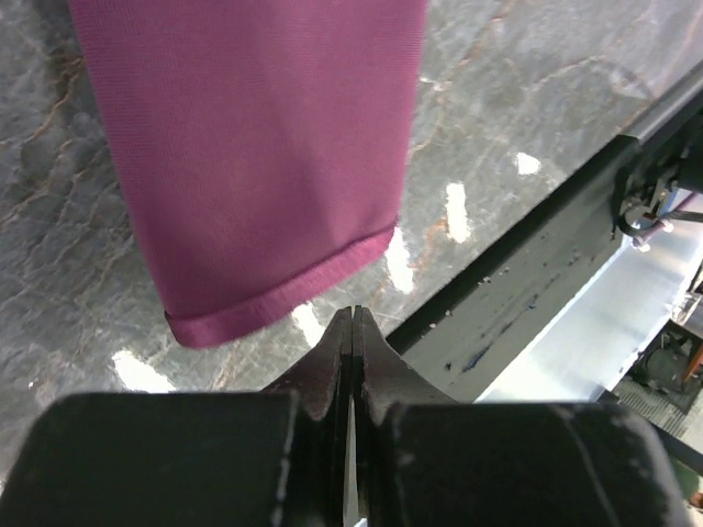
(1) Compare the spot at 613,436 with the spot at 586,135: which one is closer to the camera?
a. the spot at 613,436 b. the spot at 586,135
Solution: a.
(2) i need the depth for the spot at 136,485
a. 0.014 m b. 0.030 m
Solution: b.
(3) distance camera the spot at 332,208
a. 0.115 m b. 0.058 m
Solution: a.
(4) Find the distance between the spot at 93,405 and the camera.
a. 0.034 m b. 0.057 m c. 0.160 m d. 0.096 m
Solution: a.
(5) Looking at this photo, is the spot at 288,97 farther from the camera than the spot at 538,423?
a. Yes b. No
Solution: a.
(6) What is the distance between the spot at 613,436 and the spot at 586,135, measured point to point?
a. 0.175 m b. 0.390 m c. 0.261 m d. 0.117 m
Solution: c.
